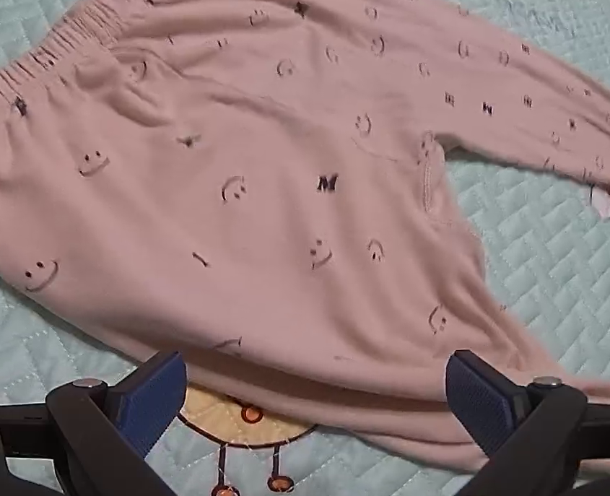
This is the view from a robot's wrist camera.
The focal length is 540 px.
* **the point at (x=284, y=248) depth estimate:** 0.251 m
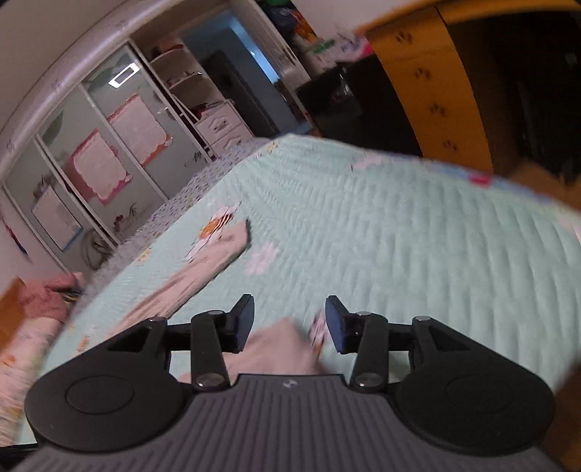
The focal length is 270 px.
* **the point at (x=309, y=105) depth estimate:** 1.488 m
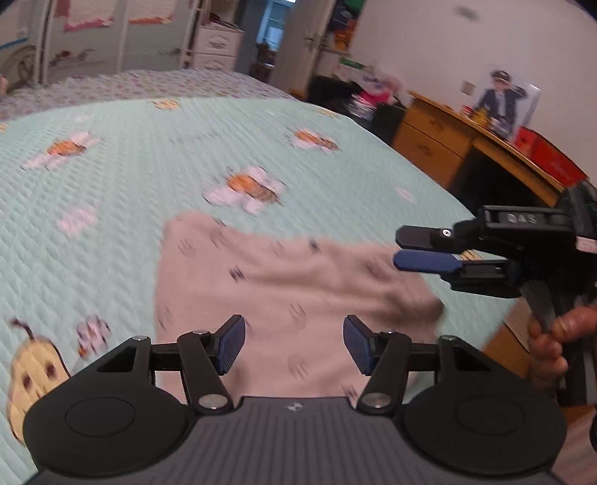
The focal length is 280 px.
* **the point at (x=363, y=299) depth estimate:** 0.235 m
